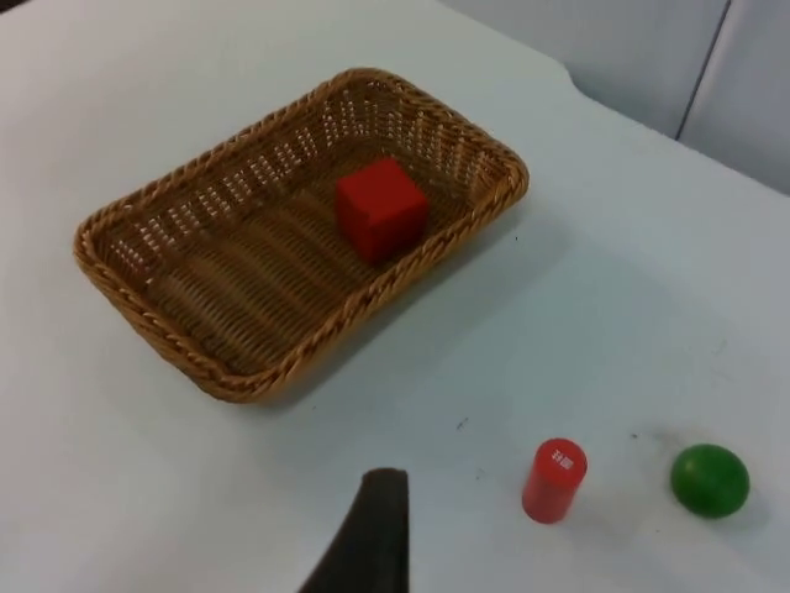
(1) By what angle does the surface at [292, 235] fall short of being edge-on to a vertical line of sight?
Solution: about 89°
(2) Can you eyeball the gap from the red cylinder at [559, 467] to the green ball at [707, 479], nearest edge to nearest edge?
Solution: about 6 cm
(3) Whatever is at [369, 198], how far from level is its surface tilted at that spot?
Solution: about 2°
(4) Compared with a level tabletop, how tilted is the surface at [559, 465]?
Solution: about 3°
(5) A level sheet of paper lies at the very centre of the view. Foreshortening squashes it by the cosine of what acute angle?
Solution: about 38°
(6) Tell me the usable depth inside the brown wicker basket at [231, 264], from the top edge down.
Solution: about 5 cm
